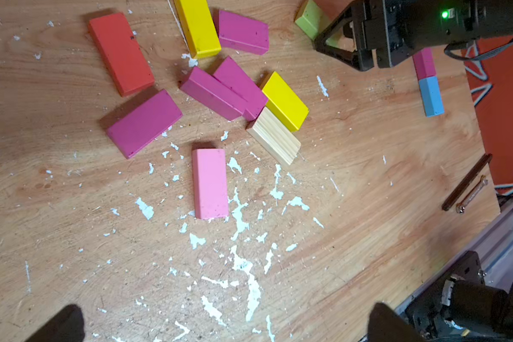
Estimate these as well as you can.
Prompt: State whether the red block at (115, 39) appears left or right of the gripper.
Response: left

Prompt: by how far is the magenta block at (149, 120) above or below the gripper axis in the wrist cam image
Report lengths in cm.
Response: up 0.6

Prompt: Is the yellow block at (191, 1) less than 10 centimetres from the gripper's fingertips?
Response: No

Prompt: The red block at (115, 39) — how far ahead of the fingertips along the approach axis, in cm? Number only.
Response: 18.8

Prompt: Should the hand be moved left or right to match up with the magenta block at (149, 120)?
Response: left

Prompt: From the end effector's own viewpoint, up or down to point at the red block at (115, 39)?
Response: up

Prompt: Determine the axial distance between the fingertips and the magenta block at (149, 120). Report lengths in cm. Number only.
Response: 16.6

